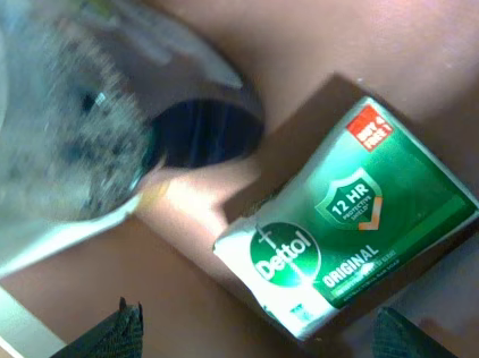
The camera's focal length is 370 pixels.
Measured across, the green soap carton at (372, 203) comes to 47 millimeters.
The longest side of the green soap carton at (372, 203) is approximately 82 millimeters.
